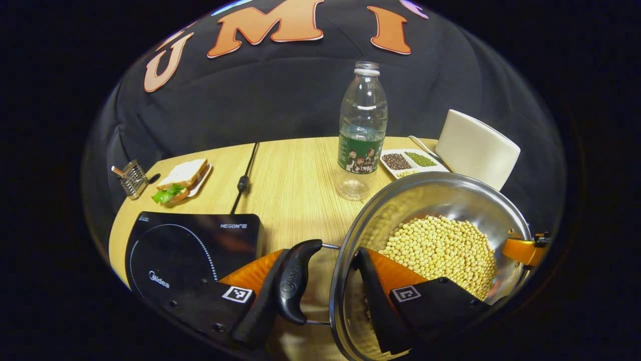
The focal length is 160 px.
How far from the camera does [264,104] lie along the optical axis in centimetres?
39.5

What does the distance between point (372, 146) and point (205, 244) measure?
236mm

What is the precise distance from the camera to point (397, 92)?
33.4 centimetres

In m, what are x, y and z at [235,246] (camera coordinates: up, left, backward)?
(-0.074, 0.085, -0.133)

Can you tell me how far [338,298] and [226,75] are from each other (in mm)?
572

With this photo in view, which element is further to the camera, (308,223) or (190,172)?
(190,172)

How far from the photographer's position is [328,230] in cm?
21.0

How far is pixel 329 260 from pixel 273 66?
0.504 metres

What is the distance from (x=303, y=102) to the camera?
399 mm

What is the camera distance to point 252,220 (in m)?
0.164

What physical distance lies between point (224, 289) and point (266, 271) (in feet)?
0.138

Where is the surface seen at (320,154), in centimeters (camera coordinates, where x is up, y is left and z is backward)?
(7.5, -0.2, -38.1)

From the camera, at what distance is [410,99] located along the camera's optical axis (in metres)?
0.343

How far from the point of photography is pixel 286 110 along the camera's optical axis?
414mm

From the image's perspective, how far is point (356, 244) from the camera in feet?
0.409

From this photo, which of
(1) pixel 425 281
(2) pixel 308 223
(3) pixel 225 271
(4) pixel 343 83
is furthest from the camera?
(4) pixel 343 83

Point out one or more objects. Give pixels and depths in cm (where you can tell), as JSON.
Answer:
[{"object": "cooktop", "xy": [185, 245]}, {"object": "bottle", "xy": [361, 130], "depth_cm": 17.8}, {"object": "pot", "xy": [440, 210], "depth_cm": 18.6}]

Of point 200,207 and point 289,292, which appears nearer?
point 289,292
